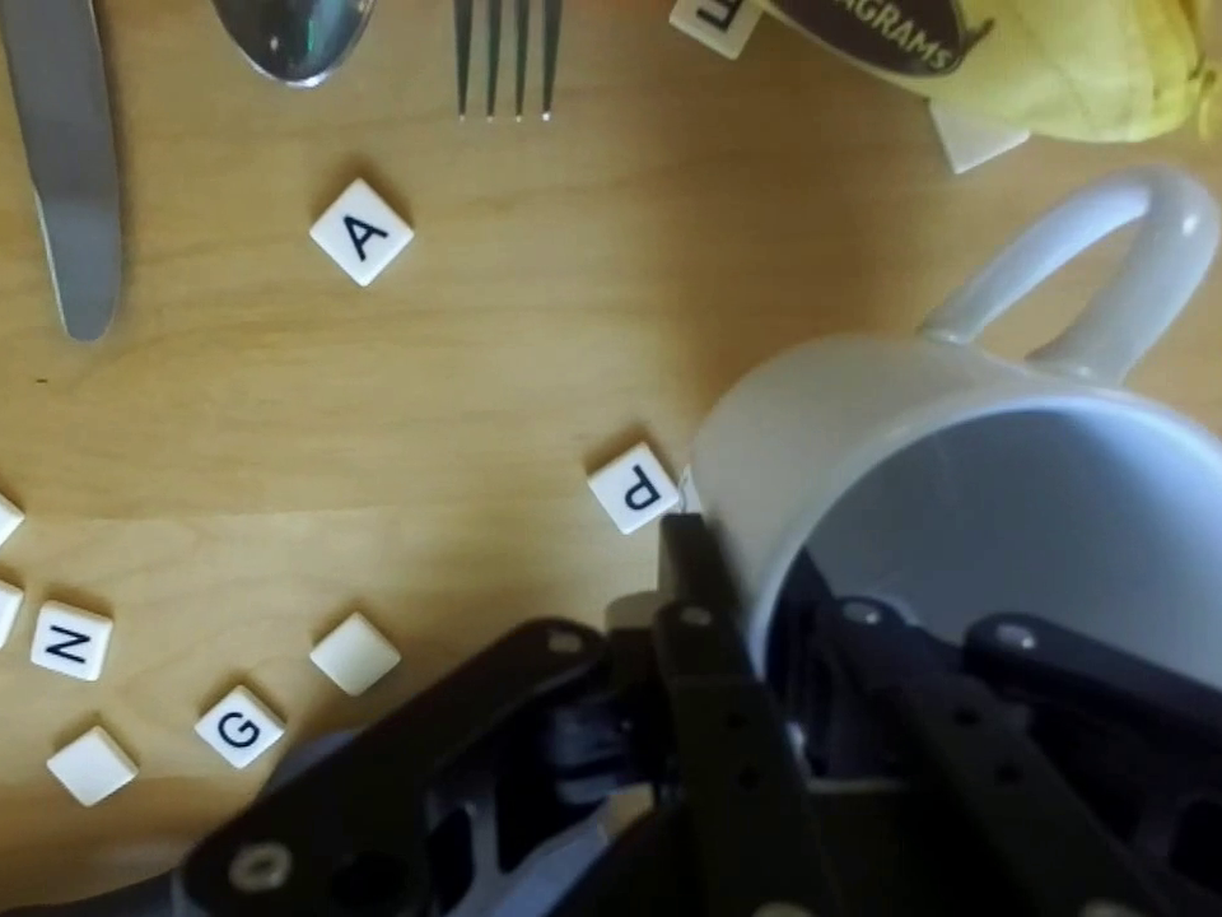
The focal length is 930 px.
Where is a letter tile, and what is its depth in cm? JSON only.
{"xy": [632, 489], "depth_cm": 24.6}
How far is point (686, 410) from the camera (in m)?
0.24
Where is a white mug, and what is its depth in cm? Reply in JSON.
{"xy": [1027, 521], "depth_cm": 19.1}
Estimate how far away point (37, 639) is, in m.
0.26
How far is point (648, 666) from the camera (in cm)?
12.4
